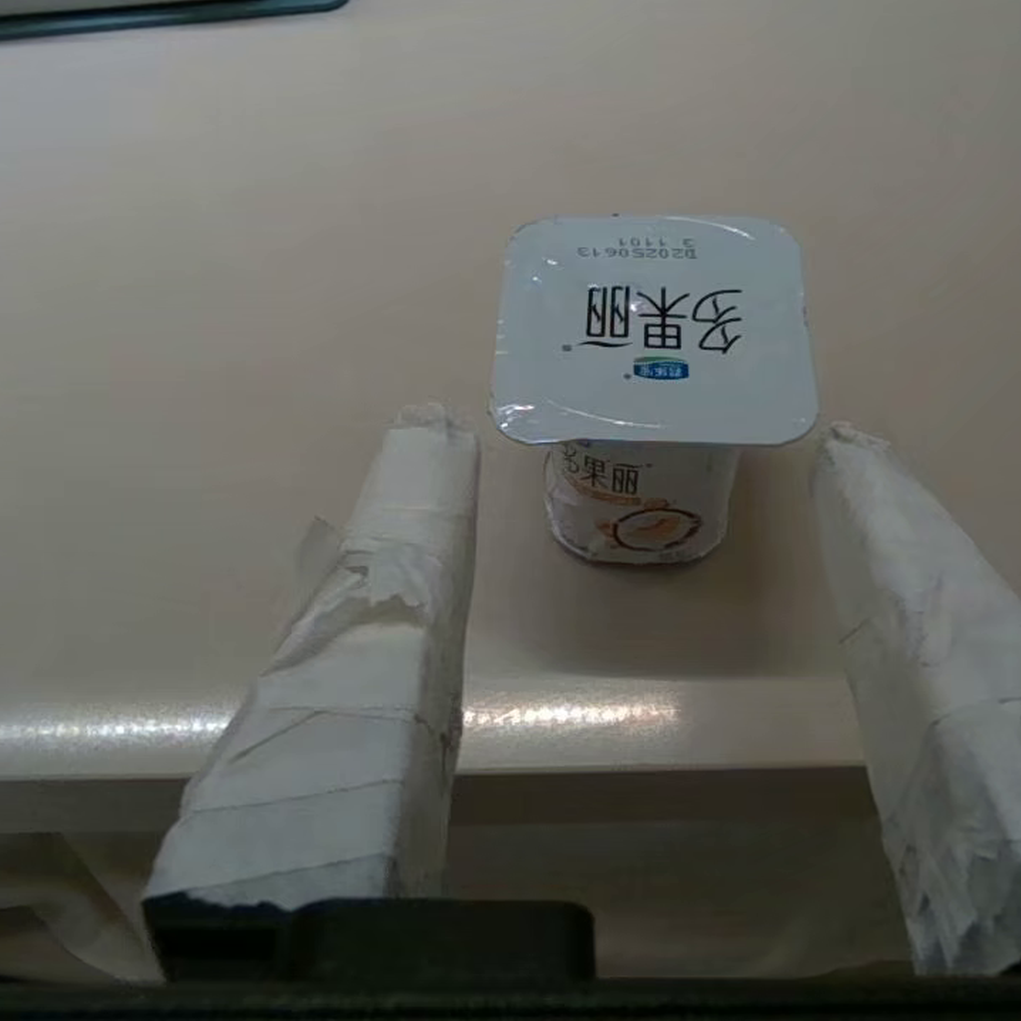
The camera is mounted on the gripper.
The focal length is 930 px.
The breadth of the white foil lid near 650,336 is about 2.5 in.
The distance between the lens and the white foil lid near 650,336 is 7.4 in.
